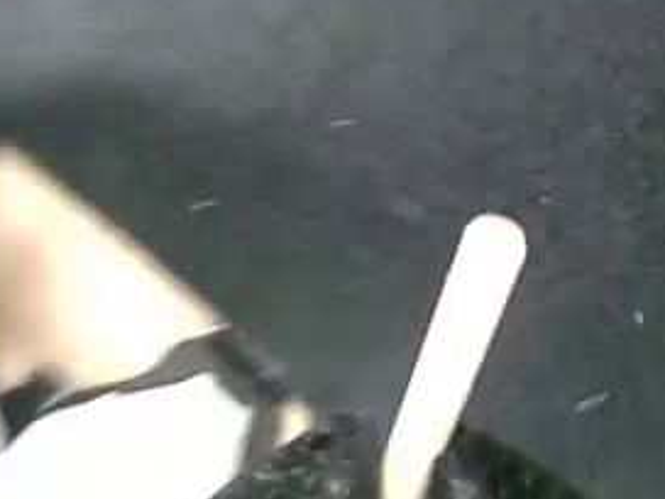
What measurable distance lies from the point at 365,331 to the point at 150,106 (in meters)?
0.040

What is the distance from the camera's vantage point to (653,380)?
0.145 m

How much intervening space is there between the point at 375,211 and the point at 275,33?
2.5 centimetres

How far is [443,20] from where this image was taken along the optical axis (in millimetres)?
136

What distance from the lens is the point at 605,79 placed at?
0.442 ft

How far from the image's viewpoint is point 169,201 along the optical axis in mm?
152

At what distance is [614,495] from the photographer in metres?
0.151

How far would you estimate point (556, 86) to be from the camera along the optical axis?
5.35 inches

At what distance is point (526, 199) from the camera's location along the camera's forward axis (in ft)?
0.464

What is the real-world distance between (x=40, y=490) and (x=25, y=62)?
0.054 metres

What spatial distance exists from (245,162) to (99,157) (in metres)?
0.019

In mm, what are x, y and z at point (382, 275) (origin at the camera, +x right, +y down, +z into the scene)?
(7, 3, 148)

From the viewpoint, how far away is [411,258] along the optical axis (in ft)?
0.482

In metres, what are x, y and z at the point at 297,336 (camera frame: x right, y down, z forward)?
(-0.005, 0.012, 0.154)
